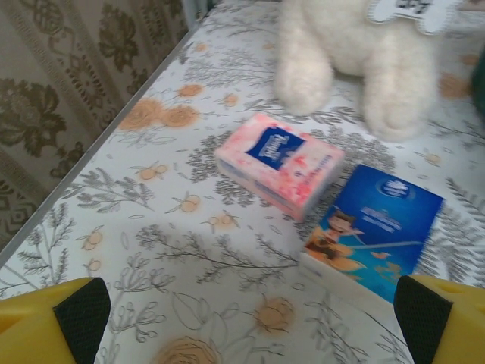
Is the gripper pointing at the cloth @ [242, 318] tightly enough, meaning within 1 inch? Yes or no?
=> no
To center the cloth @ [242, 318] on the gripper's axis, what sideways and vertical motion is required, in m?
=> Move the gripper 0.003 metres to the left and 0.066 metres down.
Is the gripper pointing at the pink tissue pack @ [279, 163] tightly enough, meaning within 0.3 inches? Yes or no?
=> no
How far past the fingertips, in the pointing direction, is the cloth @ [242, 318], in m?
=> Looks like 0.043 metres.
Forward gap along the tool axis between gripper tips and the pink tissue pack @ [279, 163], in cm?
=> 10.7 centimetres or so.
